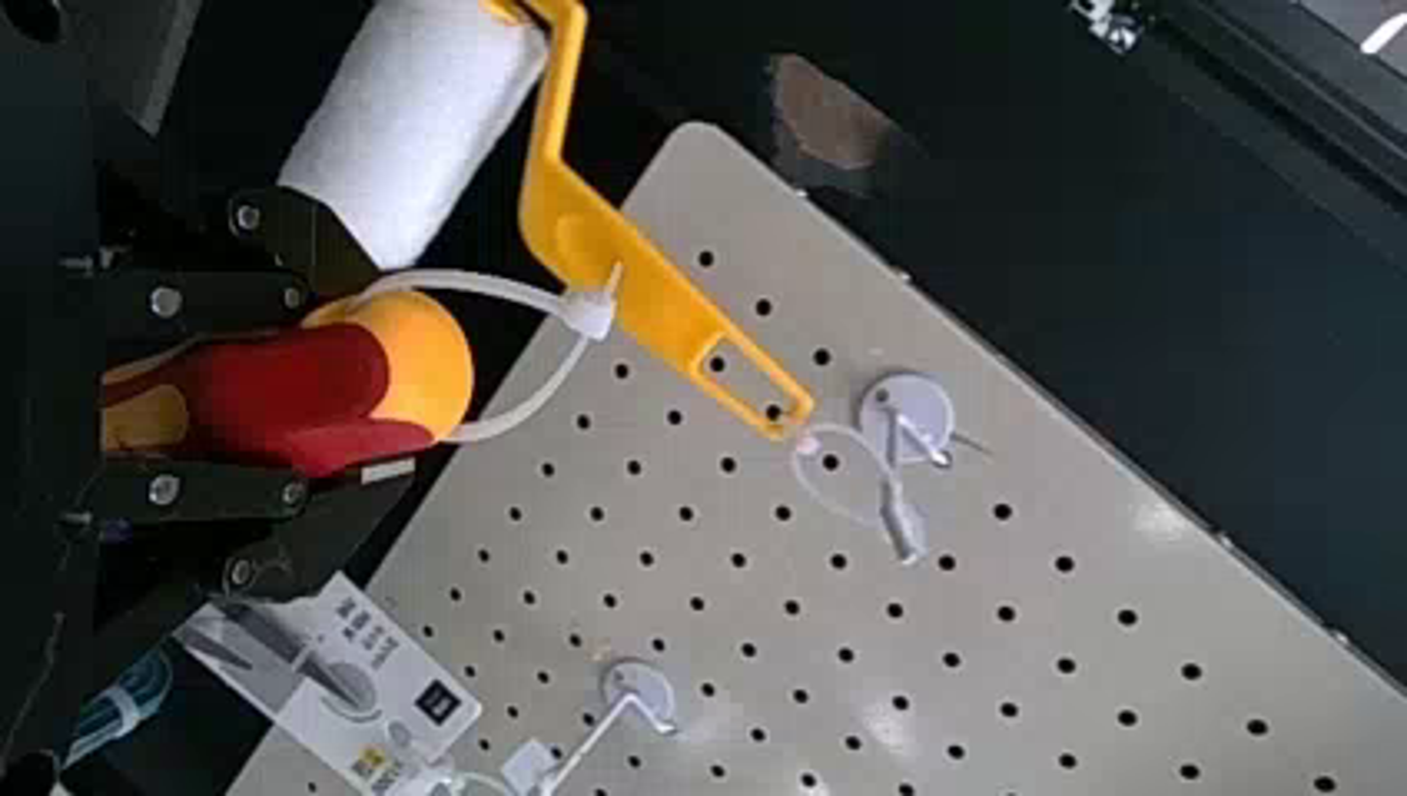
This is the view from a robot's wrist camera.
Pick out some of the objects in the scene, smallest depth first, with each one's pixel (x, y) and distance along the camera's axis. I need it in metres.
1. white product package: [426, 91], 0.189 m
2. white product package: [333, 671], 0.247 m
3. white pegboard hook: [904, 419], 0.262 m
4. white pegboard: [1070, 628], 0.266 m
5. white pegboard hook: [642, 688], 0.324 m

